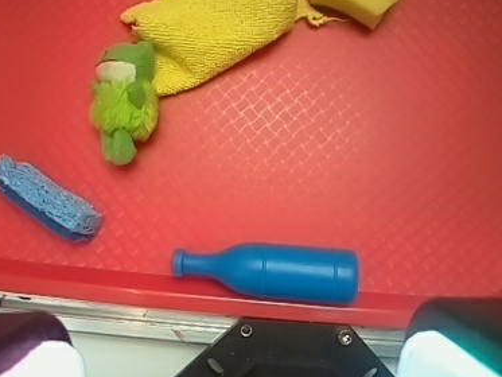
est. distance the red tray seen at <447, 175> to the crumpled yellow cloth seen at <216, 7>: 18.9 cm
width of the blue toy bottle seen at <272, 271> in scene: 3.1 cm
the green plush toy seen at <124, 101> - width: 4.1 cm
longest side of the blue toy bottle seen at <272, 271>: 11.3 cm
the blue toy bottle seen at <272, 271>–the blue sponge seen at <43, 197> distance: 15.0 cm
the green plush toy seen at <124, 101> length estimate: 7.7 cm
